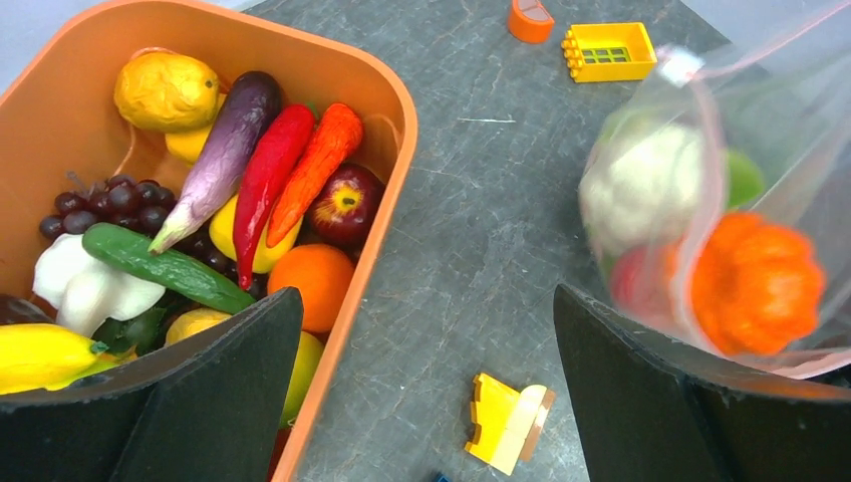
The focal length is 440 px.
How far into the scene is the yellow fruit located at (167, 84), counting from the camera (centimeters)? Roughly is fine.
33 centimeters
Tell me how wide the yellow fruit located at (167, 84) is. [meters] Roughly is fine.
0.08 meters
